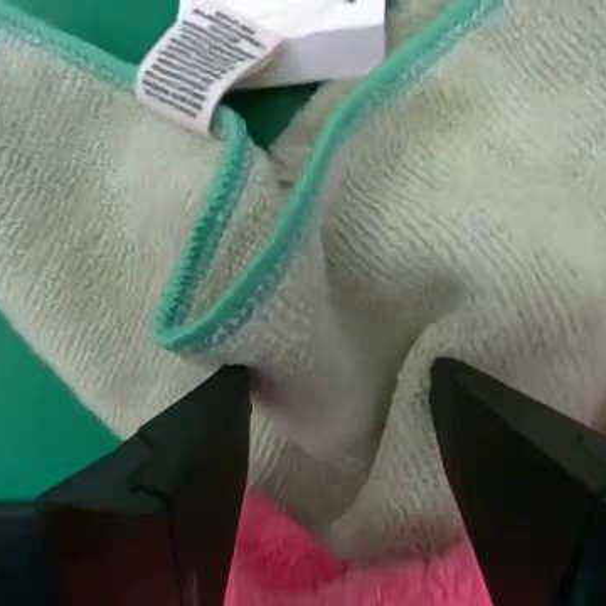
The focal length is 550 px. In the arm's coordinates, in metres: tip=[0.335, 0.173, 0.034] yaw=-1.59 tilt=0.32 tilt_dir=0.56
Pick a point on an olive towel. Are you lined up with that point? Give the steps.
Olive towel: at (489, 219)
Where the gripper would land: (335, 393)
Gap right in the image ≈ 0.028 m
Gap up in the image ≈ 0.035 m
Image right, in the arm's axes = (cos(yaw), sin(yaw)) = (cos(-1.59), sin(-1.59)) = (-0.019, -1.000)
Image up, in the arm's axes = (-sin(yaw), cos(yaw)) = (1.000, -0.019)
Move = gap right × image right + gap up × image up = 0.028 × (-0.019, -1.000) + 0.035 × (1.000, -0.019) = (0.034, -0.029) m
Target = tip + move = (0.335, 0.173) + (0.034, -0.029) = (0.369, 0.144) m
Length of the move = √(0.034² + (-0.029)²) = 0.045 m
Lined up (within 0.02 m)? 0.045 ≥ 0.02, so no
